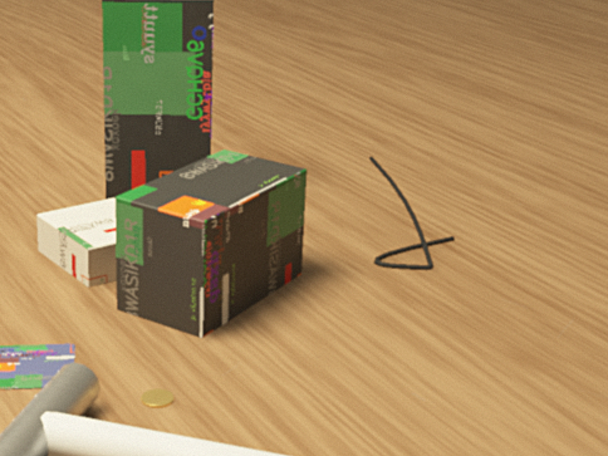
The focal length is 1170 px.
If you stretched a string from pixel x=158, y=451 straight to the box at x=209, y=240, how long would it be?
A: 17.6 cm B: 30.2 cm
Answer:
A
camera to the coin at x=157, y=398 distance pls
A: 119.5 cm B: 66.8 cm
Answer:
B
Tell me the depth offset from pixel x=241, y=266 to pixel x=161, y=148.
A: 79.8 cm B: 48.9 cm C: 18.3 cm D: 29.9 cm
Answer:
C
I'm checking: the box at x=209, y=240 further than 40 cm from the camera?
A: Yes B: No
Answer:
A
